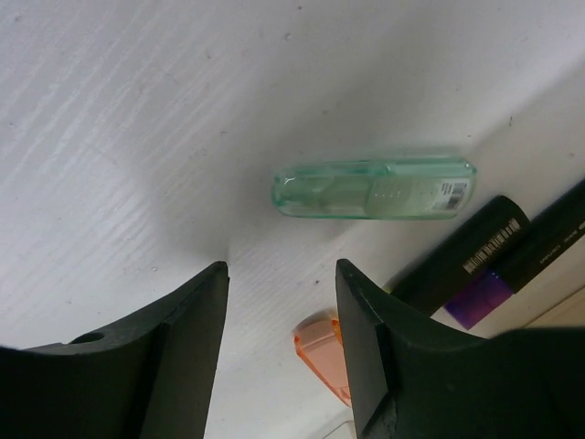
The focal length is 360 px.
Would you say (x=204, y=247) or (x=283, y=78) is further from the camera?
(x=204, y=247)

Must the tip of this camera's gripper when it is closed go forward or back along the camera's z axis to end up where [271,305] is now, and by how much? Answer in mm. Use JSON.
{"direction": "forward", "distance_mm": 25}

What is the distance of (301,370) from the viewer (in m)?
0.209

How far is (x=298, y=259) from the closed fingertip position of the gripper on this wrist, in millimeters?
16

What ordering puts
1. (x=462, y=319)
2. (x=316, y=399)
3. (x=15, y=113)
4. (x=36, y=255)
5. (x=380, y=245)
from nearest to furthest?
(x=15, y=113) → (x=36, y=255) → (x=380, y=245) → (x=462, y=319) → (x=316, y=399)

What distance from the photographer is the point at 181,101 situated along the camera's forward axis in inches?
4.57

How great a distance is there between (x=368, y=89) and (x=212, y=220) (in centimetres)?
7.6

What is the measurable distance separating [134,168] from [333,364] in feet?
0.450

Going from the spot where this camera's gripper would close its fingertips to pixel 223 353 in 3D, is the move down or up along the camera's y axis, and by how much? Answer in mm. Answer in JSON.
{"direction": "down", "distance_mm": 49}

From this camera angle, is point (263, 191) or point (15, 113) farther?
point (263, 191)

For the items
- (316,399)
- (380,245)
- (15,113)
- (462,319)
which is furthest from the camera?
(316,399)

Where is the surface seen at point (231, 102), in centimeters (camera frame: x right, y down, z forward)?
(-2.1, -4.0, 12.0)

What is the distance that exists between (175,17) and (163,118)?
3.0 cm

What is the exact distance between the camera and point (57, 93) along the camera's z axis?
106 mm

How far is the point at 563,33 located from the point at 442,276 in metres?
0.109

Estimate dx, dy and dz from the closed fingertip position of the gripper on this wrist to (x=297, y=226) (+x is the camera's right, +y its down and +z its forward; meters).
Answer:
(0.007, -0.017, 0.004)

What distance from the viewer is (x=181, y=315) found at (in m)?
0.091

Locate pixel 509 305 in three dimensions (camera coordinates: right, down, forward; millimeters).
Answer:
(134, 52, 223)

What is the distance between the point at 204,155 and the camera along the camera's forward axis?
0.127 metres

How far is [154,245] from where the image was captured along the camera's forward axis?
14.2cm

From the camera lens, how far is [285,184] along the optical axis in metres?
0.135

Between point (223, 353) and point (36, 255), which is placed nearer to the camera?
point (36, 255)

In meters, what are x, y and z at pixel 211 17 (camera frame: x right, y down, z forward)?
(-0.024, -0.060, 0.106)

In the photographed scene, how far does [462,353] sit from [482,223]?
0.144 m

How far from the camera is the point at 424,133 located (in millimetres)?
144

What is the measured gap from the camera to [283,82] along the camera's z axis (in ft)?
0.395
